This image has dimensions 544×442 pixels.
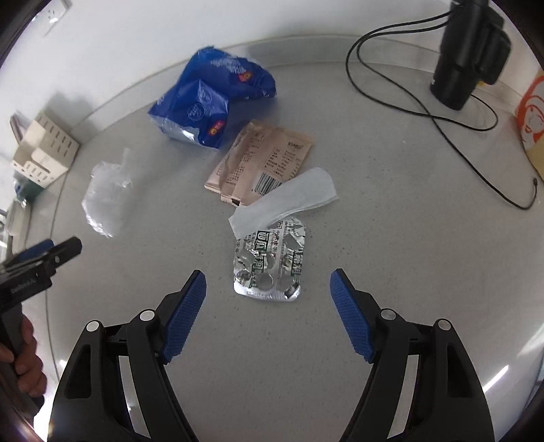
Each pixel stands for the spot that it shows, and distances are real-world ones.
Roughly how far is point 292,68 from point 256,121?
13.1 cm

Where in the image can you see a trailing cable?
[445,134]

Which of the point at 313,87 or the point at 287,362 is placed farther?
the point at 313,87

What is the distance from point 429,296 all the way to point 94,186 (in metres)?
0.358

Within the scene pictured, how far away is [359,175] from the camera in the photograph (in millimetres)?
178

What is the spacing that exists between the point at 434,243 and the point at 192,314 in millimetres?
191

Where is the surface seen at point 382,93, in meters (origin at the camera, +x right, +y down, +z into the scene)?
(0.146, -0.168, 0.211)

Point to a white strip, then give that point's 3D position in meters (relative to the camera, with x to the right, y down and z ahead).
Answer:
[284,201], at (0.012, -0.017, 0.177)

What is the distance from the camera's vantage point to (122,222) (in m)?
0.205

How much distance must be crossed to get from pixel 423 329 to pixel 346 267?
0.090 metres

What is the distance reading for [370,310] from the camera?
0.076 m

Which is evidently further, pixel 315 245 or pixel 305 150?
pixel 305 150

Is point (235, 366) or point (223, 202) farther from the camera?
point (223, 202)

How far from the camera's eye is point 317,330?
0.141 meters

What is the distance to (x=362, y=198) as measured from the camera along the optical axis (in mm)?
170

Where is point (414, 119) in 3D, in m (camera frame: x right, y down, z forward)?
(0.174, -0.124, 0.190)

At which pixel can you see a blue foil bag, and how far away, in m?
(210, 99), 0.159 m

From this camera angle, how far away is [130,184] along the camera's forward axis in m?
0.220

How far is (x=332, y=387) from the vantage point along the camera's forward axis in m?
0.122

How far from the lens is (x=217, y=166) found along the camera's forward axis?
203 mm

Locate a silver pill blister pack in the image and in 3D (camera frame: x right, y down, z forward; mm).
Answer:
(268, 259), at (-2, 29, 163)
